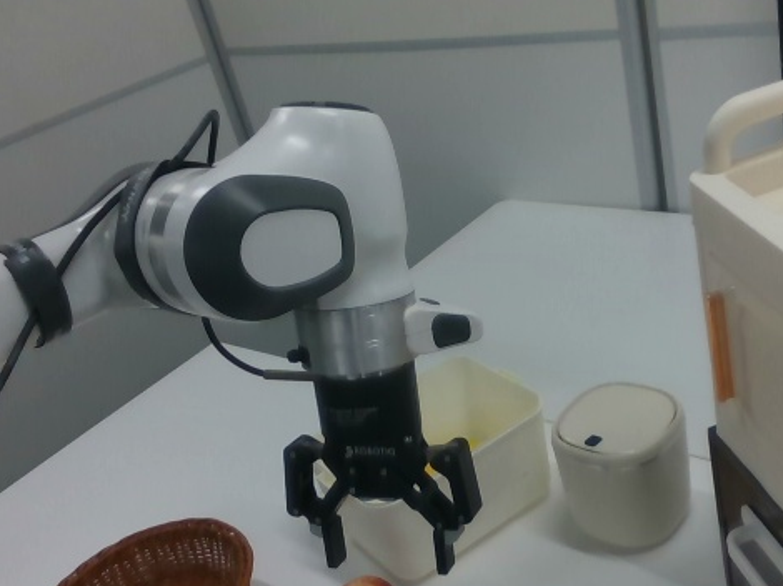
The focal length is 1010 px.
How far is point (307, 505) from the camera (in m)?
0.782
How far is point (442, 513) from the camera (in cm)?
74.5
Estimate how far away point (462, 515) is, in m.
0.736
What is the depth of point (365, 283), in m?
0.676
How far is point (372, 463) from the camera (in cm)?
74.6
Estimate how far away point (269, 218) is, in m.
0.599
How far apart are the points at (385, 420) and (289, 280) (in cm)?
14.0
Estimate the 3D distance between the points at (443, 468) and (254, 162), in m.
0.251
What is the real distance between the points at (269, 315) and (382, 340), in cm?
8.8
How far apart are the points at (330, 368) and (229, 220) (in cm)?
14.0
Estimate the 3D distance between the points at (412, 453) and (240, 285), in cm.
19.5
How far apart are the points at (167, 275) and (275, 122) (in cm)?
12.1
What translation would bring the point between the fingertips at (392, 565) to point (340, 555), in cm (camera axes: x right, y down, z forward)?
-4.2, -0.6, 1.3
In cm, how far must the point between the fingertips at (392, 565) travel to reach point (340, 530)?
5.0
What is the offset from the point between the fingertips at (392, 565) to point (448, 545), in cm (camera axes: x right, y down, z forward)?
4.5, -2.0, -3.1
